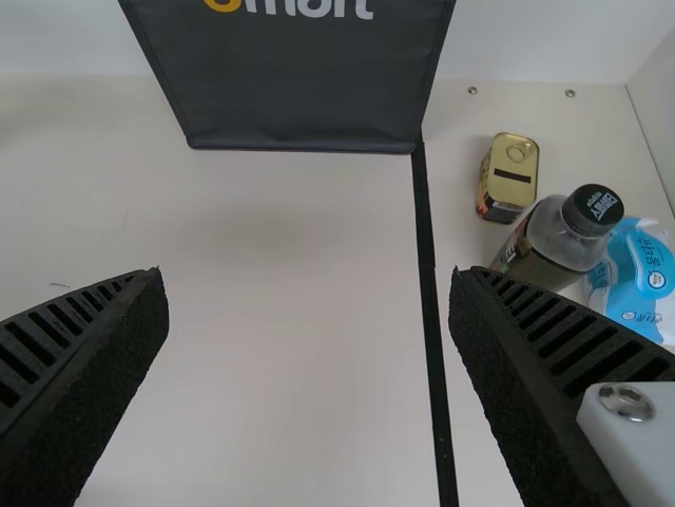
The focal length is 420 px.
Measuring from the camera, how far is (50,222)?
19.23 inches

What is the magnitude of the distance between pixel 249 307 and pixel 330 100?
246 millimetres

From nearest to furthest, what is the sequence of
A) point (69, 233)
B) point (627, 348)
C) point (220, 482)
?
point (627, 348), point (220, 482), point (69, 233)

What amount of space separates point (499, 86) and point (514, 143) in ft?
0.490

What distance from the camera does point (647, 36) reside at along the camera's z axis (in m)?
0.528

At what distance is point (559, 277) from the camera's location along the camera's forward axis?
0.357 metres

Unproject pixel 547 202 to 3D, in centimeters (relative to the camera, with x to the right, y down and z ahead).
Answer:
(18.3, -4.4, 35.9)

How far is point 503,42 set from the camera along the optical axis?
0.538m

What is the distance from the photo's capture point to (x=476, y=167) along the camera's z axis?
1.740 feet

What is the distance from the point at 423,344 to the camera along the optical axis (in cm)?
43.6

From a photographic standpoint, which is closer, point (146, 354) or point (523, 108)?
point (146, 354)

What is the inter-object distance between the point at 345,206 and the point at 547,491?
44.9 centimetres

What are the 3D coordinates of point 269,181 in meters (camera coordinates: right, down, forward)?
(-0.086, -0.089, 0.516)

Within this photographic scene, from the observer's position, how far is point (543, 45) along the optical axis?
0.540 metres

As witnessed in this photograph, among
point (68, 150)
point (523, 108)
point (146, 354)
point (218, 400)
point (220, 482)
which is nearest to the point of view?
point (146, 354)

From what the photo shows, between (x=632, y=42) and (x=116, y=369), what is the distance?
69.0 centimetres

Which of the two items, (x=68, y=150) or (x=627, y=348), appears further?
(x=68, y=150)

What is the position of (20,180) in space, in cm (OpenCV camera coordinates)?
(-39.7, -9.1, 51.2)

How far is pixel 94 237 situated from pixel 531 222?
471 mm

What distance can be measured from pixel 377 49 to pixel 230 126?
0.657 ft

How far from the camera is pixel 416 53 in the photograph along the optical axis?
0.406 m

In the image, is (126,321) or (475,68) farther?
(475,68)

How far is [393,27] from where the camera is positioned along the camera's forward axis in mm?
382
